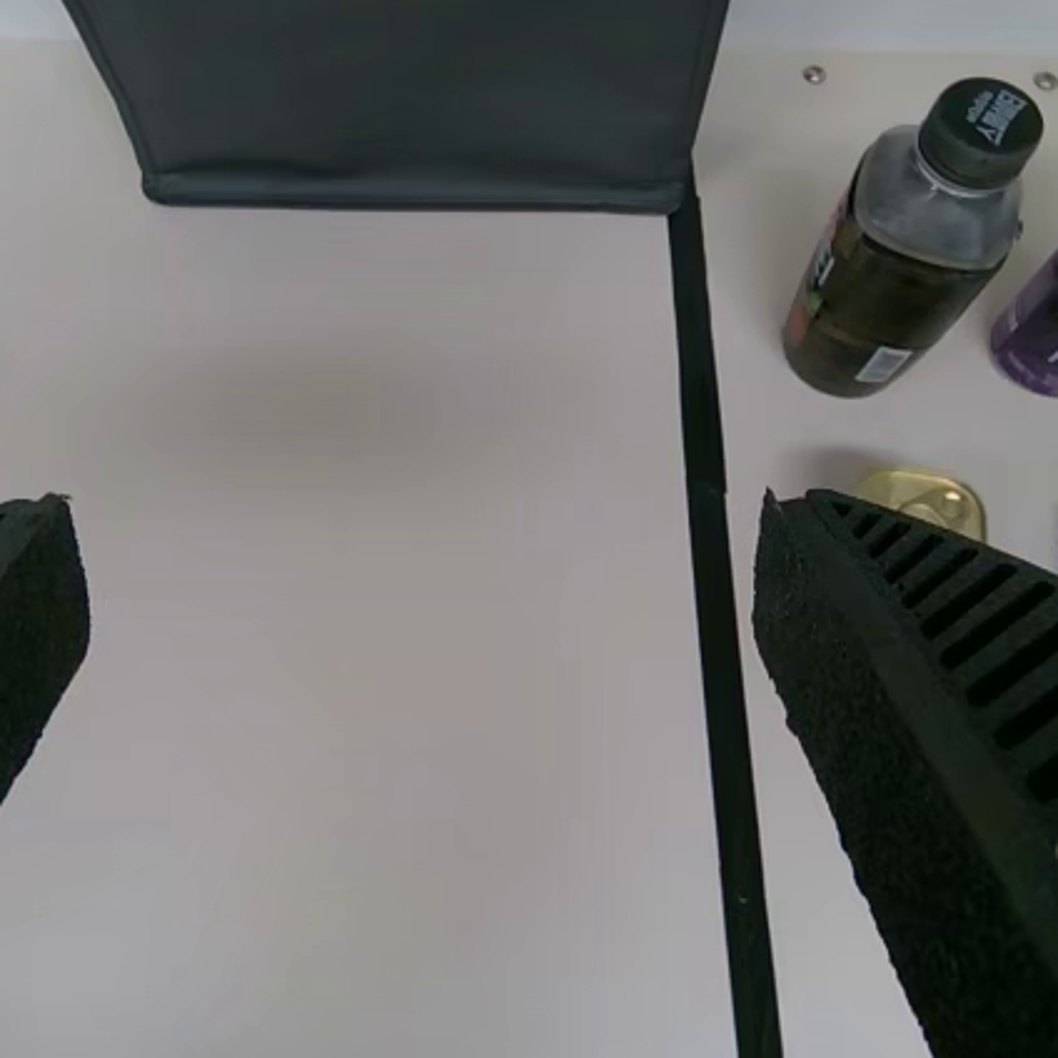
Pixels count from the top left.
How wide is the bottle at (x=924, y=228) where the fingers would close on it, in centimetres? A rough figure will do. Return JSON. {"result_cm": 7}
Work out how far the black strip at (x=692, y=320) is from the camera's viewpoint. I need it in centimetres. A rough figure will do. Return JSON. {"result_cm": 52}
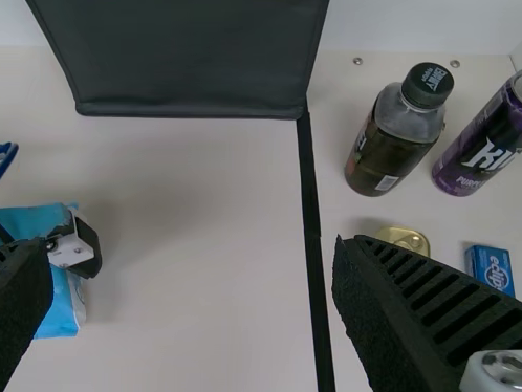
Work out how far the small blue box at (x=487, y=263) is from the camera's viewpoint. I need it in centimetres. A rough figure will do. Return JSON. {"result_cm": 43}
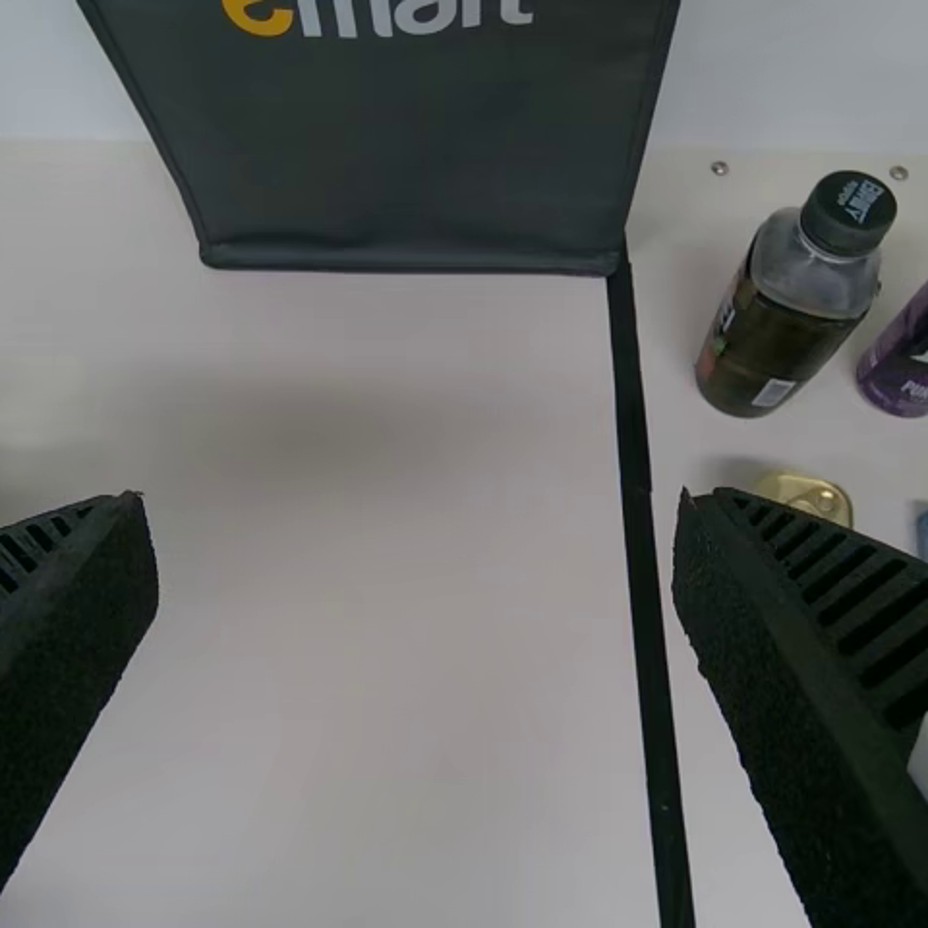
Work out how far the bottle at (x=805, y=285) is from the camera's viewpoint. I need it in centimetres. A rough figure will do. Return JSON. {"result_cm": 39}
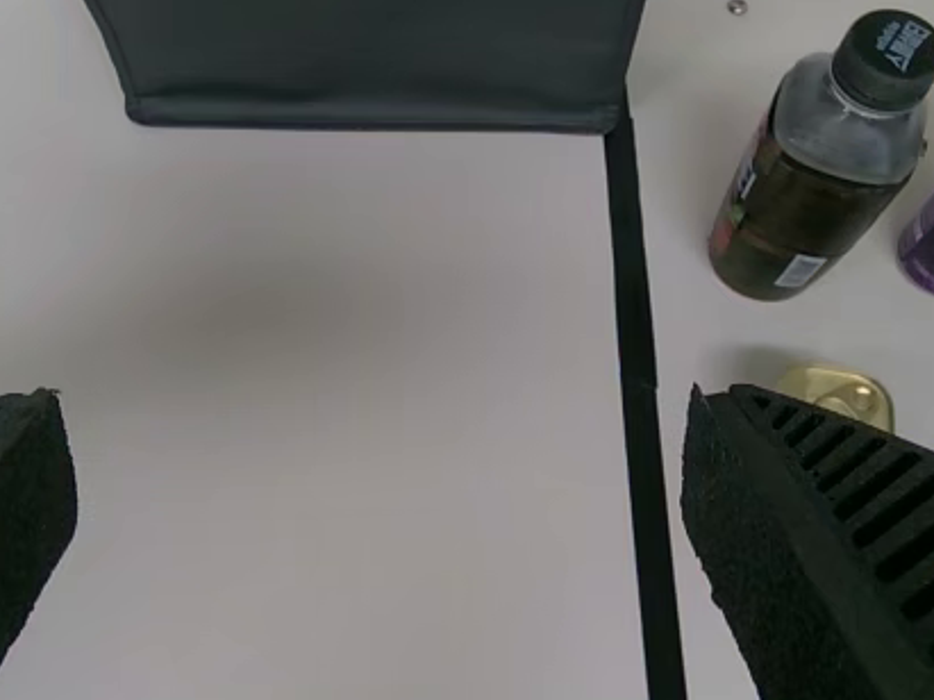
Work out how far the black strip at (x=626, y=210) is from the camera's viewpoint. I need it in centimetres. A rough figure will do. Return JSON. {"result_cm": 52}
